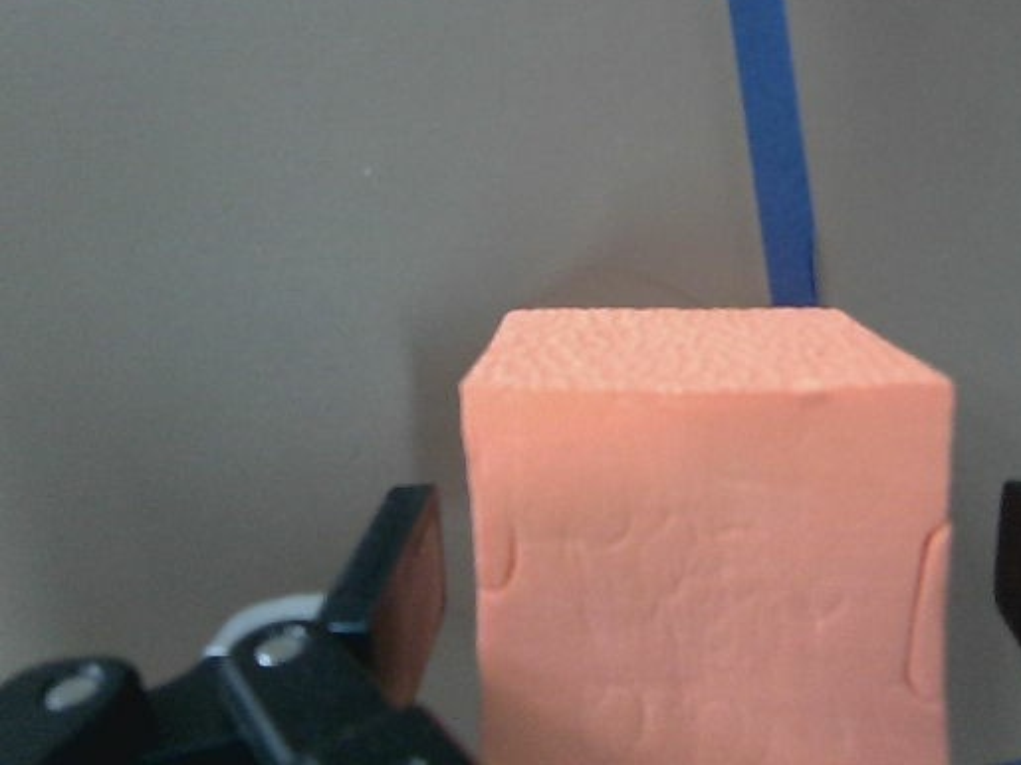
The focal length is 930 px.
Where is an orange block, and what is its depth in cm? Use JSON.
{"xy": [710, 486], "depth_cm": 11.0}
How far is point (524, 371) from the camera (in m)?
0.117
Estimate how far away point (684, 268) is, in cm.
17.2
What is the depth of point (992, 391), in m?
0.178
